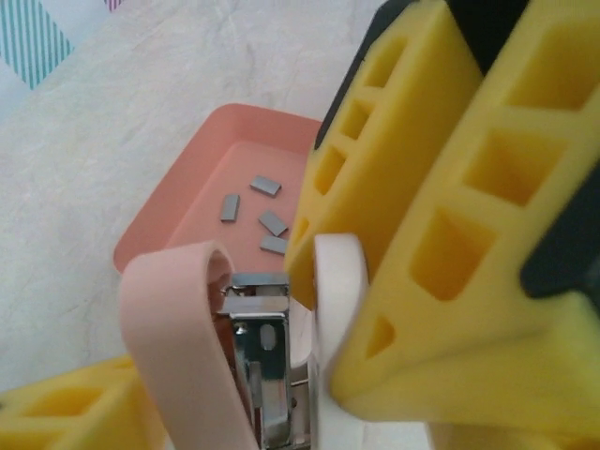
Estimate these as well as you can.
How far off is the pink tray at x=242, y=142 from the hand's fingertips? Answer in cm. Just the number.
30.3
